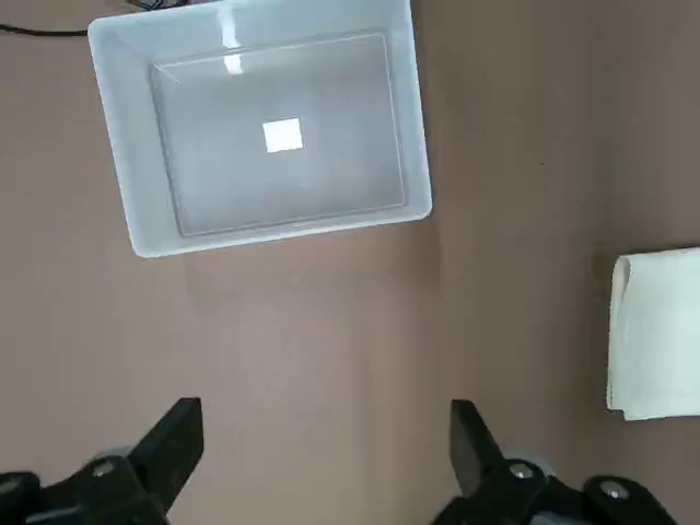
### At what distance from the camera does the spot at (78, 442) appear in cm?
58.2 centimeters.

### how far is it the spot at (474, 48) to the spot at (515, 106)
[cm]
8.7 centimeters.

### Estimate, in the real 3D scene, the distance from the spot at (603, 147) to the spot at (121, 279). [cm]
64.1 centimeters.

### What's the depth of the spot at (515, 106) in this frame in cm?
52.5 centimeters.

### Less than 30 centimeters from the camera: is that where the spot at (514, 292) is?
No.

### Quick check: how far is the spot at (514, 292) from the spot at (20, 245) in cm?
64.7 centimeters.

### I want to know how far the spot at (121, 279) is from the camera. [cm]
55.3 centimeters.

